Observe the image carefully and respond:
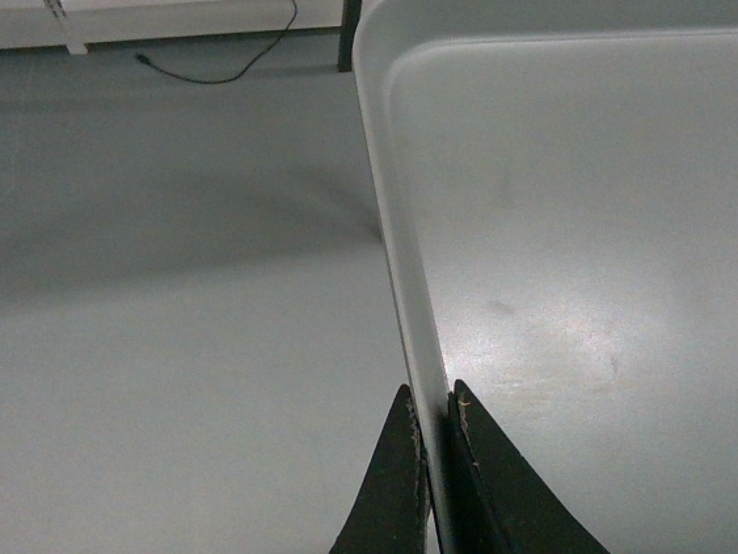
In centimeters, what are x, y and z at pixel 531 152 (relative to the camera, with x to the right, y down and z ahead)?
(4.0, -3.1, 12.9)

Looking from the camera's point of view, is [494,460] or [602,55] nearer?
[494,460]

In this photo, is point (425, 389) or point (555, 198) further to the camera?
point (555, 198)

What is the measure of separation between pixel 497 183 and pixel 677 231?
48 mm

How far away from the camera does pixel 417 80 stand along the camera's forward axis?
5.46 inches

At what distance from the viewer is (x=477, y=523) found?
0.076 metres

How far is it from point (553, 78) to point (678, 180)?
4.2cm

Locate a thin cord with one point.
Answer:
(213,82)

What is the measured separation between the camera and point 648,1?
0.555 feet

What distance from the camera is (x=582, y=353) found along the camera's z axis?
0.113 metres

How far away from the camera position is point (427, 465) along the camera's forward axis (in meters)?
0.087

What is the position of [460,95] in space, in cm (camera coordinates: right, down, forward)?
(2.4, -4.7, 13.7)

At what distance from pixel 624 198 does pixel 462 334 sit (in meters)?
0.057

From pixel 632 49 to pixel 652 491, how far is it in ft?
0.392

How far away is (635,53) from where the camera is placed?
0.149 m

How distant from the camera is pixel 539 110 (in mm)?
136

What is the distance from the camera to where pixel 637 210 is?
13.0 cm

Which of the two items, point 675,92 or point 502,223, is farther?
point 675,92
